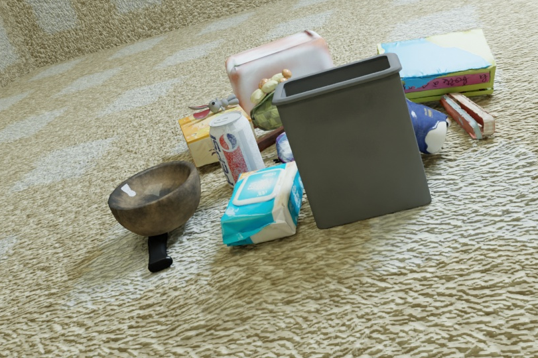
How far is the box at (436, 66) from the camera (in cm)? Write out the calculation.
Opposite edges: (378, 53), (485, 37)
Physical size ≈ 21.7 cm
Size in the image = √((485 − 378)² + (53 − 37)²) = 108 px
Focal length ≈ 610 px
Depth = focal length × physical size ÷ size in the image = 610 × 21.7 ÷ 108 = 122.6 cm
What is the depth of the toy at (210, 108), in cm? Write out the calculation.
Opposite edges: (193, 115), (238, 100)
Physical size ≈ 10.8 cm
Size in the image = √((238 − 193)² + (115 − 100)²) = 47 px
Depth = focal length × physical size ÷ size in the image = 610 × 10.8 ÷ 47 = 140.2 cm
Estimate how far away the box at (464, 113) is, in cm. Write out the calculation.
Opposite edges: (448, 93), (490, 135)
Physical size ≈ 11.0 cm
Size in the image = √((490 − 448)² + (135 − 93)²) = 59 px
Depth = focal length × physical size ÷ size in the image = 610 × 11.0 ÷ 59 = 113.7 cm
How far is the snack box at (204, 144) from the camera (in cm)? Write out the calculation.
Opposite edges: (185, 139), (247, 115)
Physical size ≈ 15.0 cm
Size in the image = √((247 − 185)² + (139 − 115)²) = 66 px
Depth = focal length × physical size ÷ size in the image = 610 × 15.0 ÷ 66 = 138.6 cm
